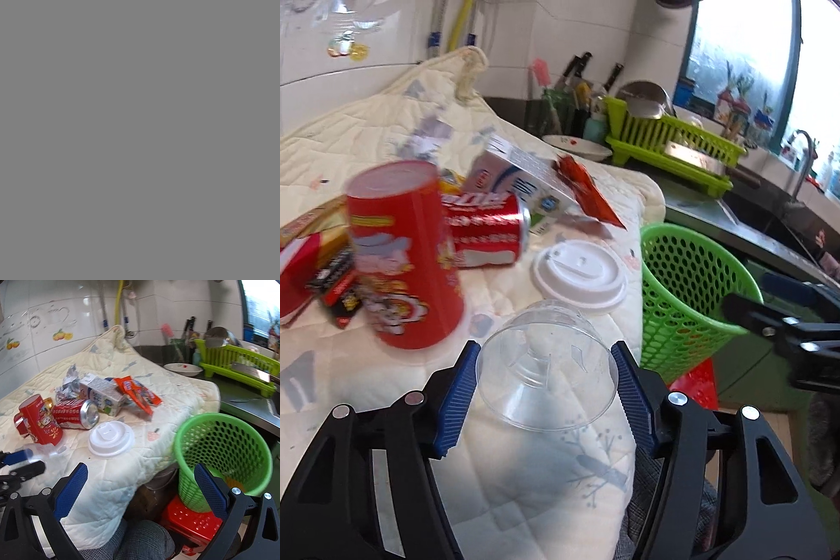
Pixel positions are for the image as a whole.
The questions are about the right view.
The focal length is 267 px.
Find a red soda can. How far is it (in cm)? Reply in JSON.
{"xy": [484, 233], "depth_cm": 20.6}
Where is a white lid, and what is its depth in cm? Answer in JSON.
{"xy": [578, 275], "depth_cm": 23.4}
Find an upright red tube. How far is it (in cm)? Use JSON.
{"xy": [401, 254], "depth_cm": 11.9}
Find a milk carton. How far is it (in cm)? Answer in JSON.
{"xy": [518, 176], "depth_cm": 24.2}
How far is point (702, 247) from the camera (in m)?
0.486
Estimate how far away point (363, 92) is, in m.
0.315
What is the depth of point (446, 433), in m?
0.067
